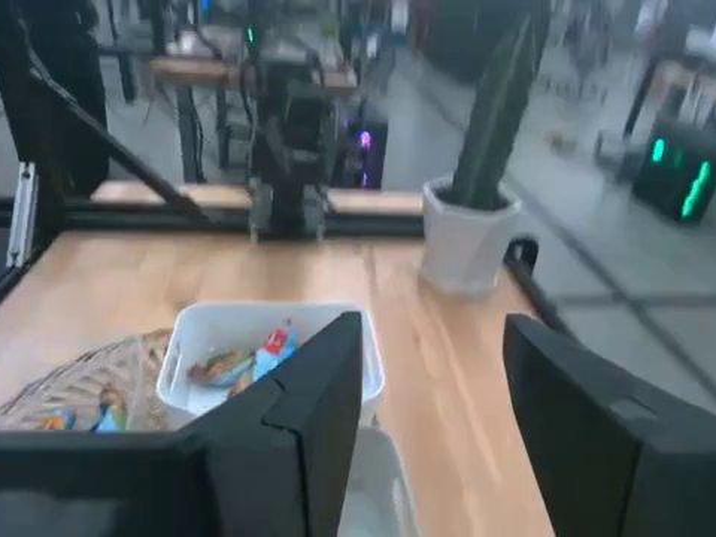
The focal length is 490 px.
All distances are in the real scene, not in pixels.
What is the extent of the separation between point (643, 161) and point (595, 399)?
4.368 meters

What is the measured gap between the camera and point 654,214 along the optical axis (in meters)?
3.496

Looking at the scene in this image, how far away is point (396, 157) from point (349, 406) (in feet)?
12.073

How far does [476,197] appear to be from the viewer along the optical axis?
2.180 feet

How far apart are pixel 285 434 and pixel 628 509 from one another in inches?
1.80

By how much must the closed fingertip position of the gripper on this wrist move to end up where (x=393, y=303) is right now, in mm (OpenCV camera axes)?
(36, 33, 593)

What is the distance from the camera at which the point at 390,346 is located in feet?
2.024

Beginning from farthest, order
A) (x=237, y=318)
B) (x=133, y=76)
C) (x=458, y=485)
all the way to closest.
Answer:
(x=133, y=76)
(x=237, y=318)
(x=458, y=485)

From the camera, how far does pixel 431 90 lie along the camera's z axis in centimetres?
511.7

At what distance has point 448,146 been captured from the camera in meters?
4.038

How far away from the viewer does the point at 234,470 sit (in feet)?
0.144

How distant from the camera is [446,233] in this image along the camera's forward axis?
26.52 inches

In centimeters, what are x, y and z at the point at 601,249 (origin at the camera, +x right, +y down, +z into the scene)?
(152.9, -11.7, 290.2)

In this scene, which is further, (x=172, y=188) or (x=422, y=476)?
(x=172, y=188)

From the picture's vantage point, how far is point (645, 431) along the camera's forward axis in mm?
58

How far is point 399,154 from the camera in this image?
12.234ft

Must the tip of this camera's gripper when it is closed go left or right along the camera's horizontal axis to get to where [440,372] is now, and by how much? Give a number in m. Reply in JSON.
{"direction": "right", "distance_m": 0.086}

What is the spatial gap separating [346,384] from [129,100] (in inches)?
92.86

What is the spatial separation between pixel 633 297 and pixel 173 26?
8.587 ft

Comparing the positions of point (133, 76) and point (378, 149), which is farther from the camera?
point (378, 149)

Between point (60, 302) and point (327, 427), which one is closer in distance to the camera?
point (327, 427)

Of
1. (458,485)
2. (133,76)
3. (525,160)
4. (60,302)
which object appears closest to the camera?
(458,485)

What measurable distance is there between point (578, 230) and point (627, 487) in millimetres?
3407

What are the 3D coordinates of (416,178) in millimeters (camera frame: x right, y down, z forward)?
(420, -636, 3354)

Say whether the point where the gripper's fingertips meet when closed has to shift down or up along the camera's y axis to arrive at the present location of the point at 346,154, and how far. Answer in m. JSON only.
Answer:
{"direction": "up", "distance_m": 0.174}

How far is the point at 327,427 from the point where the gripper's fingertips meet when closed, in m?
0.039

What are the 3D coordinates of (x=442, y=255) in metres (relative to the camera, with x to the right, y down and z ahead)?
(0.125, -0.019, 0.698)
